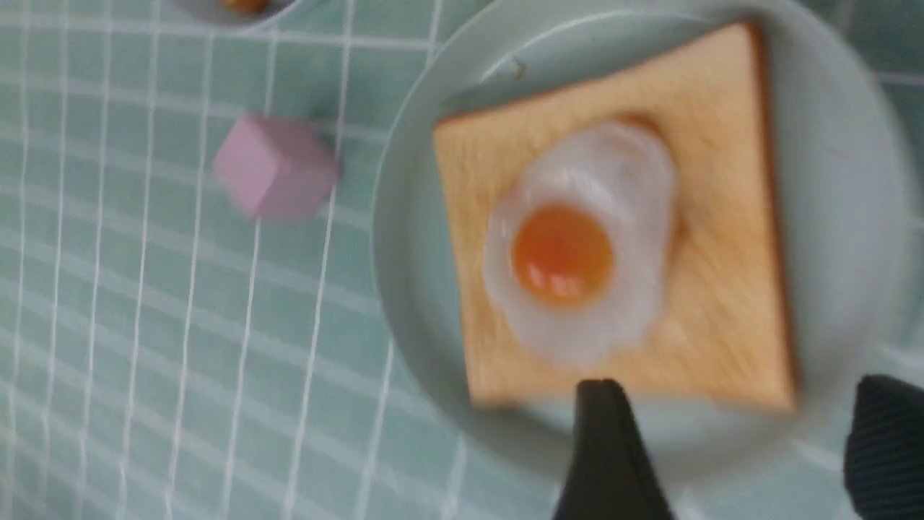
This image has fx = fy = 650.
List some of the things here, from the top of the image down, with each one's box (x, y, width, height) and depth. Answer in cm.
1. light green plate: [373, 0, 539, 492], 18.1 cm
2. toast slice: [434, 23, 362, 388], 19.0 cm
3. pink block: [213, 113, 126, 107], 26.9 cm
4. fried egg: [483, 121, 193, 244], 20.7 cm

